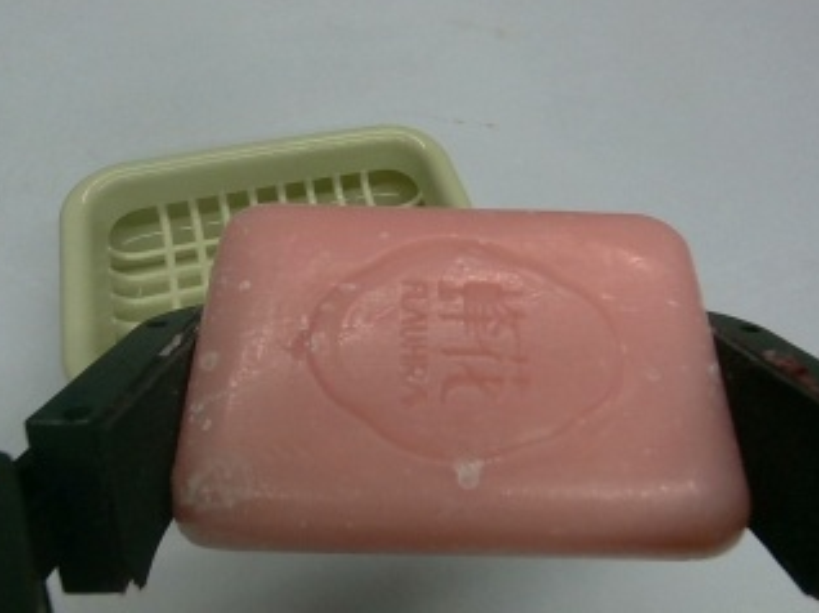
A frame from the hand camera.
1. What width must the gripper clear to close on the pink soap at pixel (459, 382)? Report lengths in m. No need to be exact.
0.05 metres
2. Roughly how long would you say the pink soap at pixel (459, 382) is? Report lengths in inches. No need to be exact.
3 inches
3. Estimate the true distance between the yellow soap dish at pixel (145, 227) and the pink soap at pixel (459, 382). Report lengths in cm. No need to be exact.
14 centimetres
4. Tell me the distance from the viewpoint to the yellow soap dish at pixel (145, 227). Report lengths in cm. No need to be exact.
18 centimetres
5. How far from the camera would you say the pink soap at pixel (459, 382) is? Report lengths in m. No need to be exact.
0.07 metres
